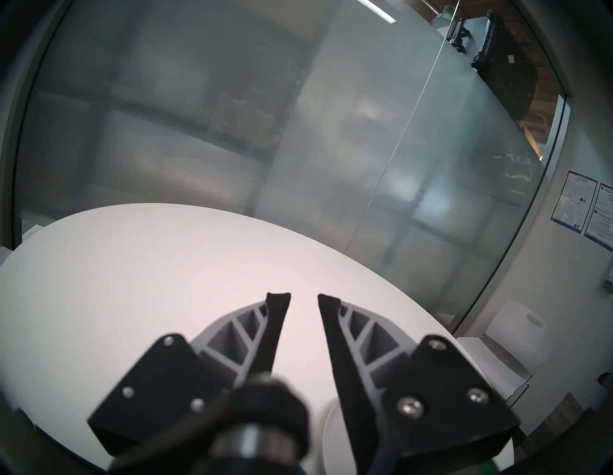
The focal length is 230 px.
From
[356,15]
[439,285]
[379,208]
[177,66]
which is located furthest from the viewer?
[439,285]

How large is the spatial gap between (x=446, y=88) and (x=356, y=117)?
1.518 ft

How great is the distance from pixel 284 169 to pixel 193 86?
41.1 cm

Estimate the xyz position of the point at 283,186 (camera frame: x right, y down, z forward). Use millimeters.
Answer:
(-81, -192, 897)

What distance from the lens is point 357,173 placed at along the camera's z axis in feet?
3.137

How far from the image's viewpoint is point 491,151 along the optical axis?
43.95 inches

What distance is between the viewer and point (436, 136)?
0.982 m

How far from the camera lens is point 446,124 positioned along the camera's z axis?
97.3 centimetres

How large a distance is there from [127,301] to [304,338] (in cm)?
24.8

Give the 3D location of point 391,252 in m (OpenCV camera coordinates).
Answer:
(0.443, 0.085, 1.176)

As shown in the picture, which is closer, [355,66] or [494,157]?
[355,66]

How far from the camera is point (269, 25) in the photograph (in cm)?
66.2

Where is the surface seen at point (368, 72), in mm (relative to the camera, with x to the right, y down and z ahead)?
(236, -609, 804)

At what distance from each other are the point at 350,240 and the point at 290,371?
84.8 cm

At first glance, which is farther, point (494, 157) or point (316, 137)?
point (494, 157)

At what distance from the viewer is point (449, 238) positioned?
4.171 feet

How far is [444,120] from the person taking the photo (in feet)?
3.165

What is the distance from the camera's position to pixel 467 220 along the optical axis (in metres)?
1.257

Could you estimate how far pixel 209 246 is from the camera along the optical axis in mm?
484

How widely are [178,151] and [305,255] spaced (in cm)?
55.2

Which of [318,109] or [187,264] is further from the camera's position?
[318,109]

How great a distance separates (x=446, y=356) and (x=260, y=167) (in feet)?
2.815

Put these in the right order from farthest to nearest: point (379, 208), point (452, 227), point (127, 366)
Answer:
point (452, 227) → point (379, 208) → point (127, 366)
